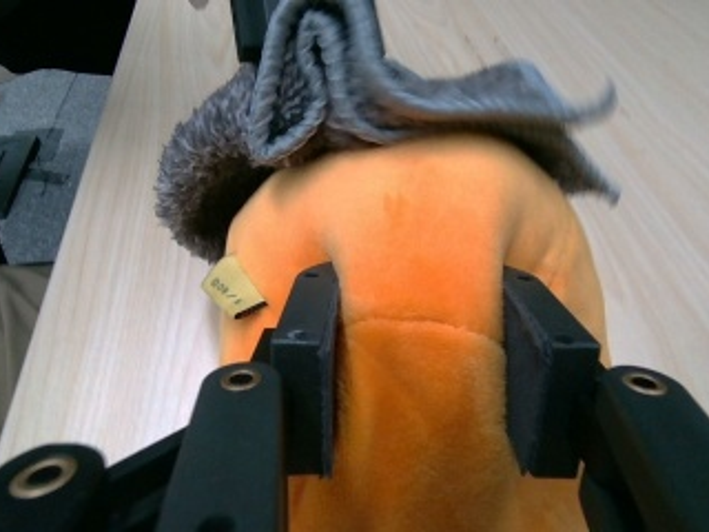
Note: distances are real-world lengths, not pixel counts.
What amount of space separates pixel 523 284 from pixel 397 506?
0.044 meters

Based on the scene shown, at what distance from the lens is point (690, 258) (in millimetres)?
242

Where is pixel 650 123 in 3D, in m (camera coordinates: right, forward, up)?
(0.202, 0.321, 0.097)

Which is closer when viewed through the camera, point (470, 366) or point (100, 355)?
point (470, 366)

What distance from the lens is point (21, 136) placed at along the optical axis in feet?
4.298

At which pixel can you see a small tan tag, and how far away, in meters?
(233,291), 0.112 meters

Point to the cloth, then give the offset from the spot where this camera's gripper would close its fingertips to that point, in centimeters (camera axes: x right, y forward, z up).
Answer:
(362,76), offset (-1.0, -1.8, 4.4)

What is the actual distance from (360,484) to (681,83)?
413mm

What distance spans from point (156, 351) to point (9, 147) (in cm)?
139.3

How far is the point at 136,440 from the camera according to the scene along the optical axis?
0.570 ft

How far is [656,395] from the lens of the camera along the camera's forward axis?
62mm

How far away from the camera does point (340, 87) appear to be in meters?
0.094

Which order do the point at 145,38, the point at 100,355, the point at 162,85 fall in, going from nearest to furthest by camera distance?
the point at 100,355
the point at 162,85
the point at 145,38

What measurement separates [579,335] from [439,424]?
2.7 cm

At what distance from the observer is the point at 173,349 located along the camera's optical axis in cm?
19.7

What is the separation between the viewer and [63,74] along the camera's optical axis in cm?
154.1

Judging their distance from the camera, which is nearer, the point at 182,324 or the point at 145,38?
the point at 182,324

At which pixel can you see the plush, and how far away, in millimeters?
(417, 233), 88 millimeters

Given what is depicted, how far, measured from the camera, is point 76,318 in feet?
0.672

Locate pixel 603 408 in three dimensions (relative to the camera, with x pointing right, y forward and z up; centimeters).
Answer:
(3.3, 6.3, -1.9)
